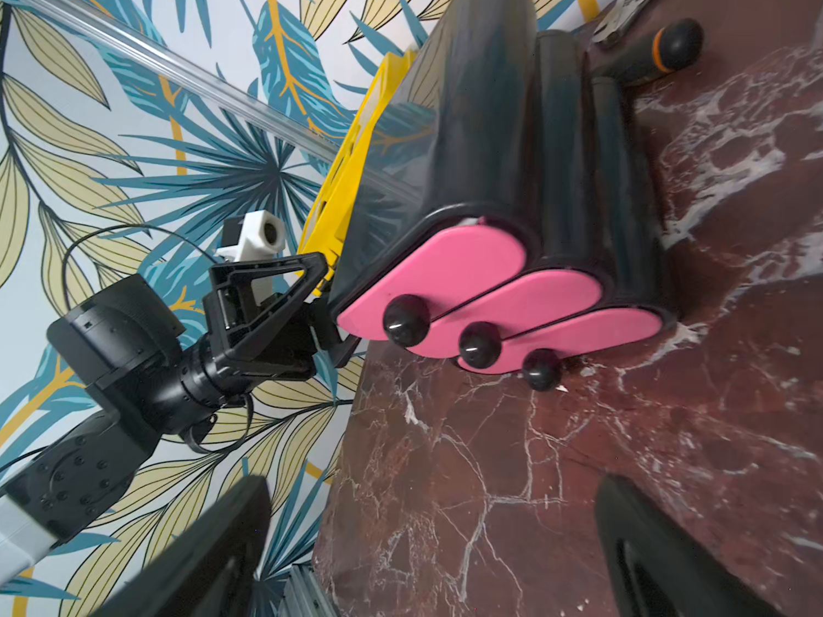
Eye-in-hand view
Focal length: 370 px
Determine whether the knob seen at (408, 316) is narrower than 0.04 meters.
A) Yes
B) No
A)
